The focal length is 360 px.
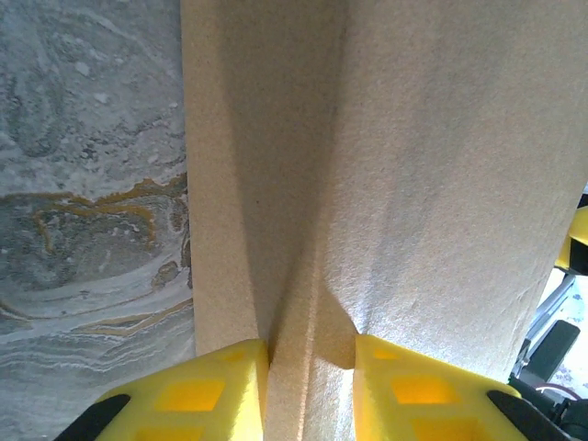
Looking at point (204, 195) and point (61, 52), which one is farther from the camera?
point (204, 195)

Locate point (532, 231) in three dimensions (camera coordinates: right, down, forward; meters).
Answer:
(0.092, 0.004, 0.141)

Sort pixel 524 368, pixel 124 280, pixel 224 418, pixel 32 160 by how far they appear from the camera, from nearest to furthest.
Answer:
pixel 224 418 < pixel 32 160 < pixel 124 280 < pixel 524 368

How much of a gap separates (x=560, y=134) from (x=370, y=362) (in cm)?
10.7

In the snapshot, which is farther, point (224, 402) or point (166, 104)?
point (166, 104)

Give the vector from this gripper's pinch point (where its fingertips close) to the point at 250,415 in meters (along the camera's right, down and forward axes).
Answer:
(-0.011, 0.004, -0.021)

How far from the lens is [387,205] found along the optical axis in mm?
78

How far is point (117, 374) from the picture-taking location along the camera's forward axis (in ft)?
0.37

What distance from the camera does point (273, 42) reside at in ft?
0.22

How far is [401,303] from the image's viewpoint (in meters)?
0.10

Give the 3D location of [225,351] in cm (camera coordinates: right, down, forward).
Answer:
(-1.6, 2.9, 8.1)

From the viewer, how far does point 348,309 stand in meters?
0.08

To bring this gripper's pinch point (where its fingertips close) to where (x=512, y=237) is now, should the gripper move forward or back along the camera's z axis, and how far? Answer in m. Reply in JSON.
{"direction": "forward", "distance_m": 0.036}

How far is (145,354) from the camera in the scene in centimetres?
11.7

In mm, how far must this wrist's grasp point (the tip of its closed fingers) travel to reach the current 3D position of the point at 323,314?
23

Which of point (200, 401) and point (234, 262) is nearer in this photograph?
point (200, 401)

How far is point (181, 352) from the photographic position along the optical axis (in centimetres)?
12.6

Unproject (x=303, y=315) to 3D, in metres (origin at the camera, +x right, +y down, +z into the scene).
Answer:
(0.001, 0.020, 0.077)

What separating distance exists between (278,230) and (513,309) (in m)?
0.14

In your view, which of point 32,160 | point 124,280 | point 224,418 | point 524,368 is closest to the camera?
point 224,418

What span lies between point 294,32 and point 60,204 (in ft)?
0.22

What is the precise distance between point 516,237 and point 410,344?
0.06m

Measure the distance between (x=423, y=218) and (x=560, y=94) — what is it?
0.07 meters

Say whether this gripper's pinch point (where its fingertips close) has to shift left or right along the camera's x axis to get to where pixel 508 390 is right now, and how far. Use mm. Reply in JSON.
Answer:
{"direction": "right", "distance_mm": 36}

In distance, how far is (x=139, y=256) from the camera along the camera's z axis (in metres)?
0.10

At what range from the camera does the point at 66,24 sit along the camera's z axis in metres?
0.08

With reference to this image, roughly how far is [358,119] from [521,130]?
0.223 ft
